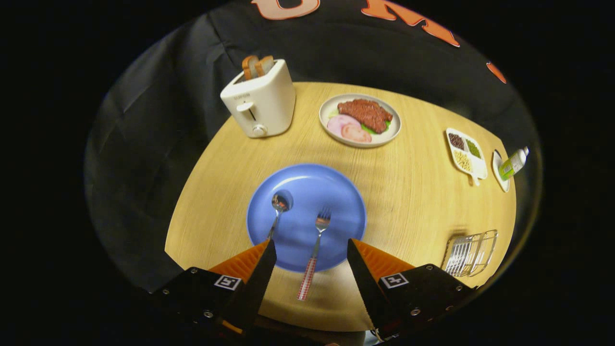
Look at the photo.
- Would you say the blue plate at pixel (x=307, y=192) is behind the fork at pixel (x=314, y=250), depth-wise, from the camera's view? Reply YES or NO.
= YES
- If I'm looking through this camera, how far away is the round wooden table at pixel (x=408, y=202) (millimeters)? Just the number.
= 253
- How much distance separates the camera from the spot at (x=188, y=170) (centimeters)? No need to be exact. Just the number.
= 65
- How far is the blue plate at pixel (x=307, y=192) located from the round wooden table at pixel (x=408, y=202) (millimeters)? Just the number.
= 192
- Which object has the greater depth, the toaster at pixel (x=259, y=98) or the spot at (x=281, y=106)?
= spot at (x=281, y=106)
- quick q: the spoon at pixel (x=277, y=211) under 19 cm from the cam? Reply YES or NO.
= NO
